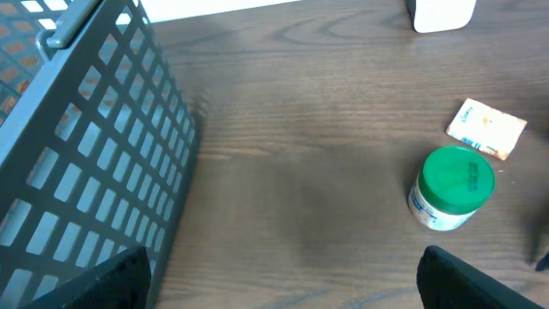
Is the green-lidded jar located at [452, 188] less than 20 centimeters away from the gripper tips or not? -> nope
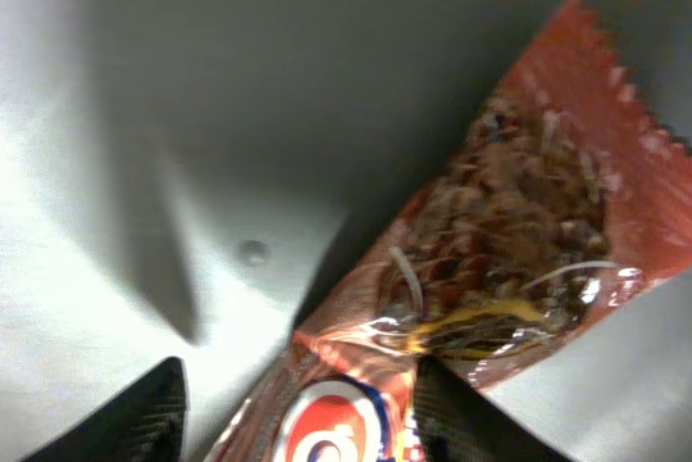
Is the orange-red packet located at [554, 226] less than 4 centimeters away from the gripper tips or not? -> nope
